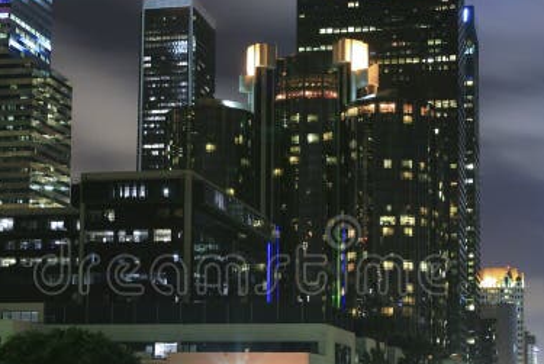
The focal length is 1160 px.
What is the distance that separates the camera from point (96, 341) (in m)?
60.5

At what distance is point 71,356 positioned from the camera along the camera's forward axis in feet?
191

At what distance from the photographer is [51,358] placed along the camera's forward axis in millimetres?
58437

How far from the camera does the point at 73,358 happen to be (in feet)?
190

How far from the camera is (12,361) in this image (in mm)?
57961

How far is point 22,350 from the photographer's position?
5890cm

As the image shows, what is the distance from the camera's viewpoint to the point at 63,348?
58540mm
